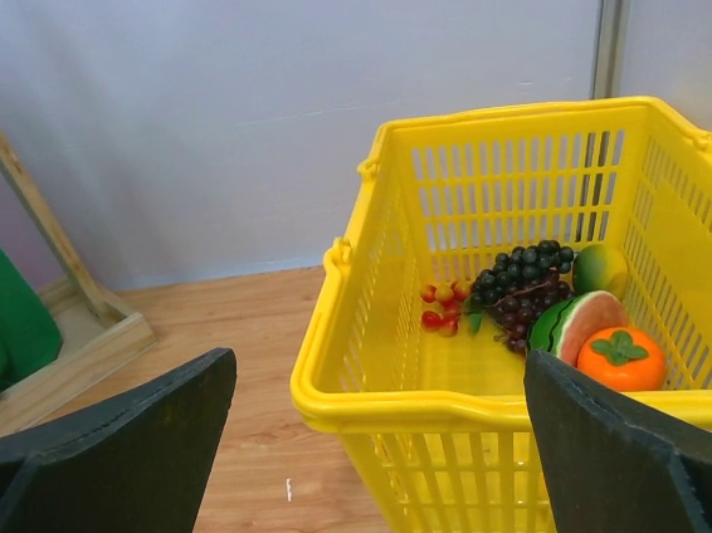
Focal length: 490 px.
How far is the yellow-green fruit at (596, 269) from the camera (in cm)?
56.3
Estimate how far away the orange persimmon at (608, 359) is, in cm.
45.6
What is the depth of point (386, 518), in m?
0.352
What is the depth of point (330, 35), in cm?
63.2
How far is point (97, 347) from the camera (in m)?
0.630
